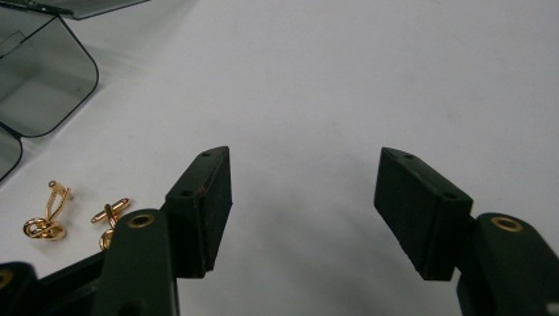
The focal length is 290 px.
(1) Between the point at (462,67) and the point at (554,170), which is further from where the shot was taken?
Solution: The point at (462,67)
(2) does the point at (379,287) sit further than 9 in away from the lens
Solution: No
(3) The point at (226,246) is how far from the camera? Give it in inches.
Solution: 4.7 in
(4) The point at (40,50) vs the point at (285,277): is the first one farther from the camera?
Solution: Yes
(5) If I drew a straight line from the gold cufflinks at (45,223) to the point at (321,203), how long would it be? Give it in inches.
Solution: 4.7 in
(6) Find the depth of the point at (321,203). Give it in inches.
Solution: 4.9 in
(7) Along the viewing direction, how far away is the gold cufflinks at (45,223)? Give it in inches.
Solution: 4.9 in
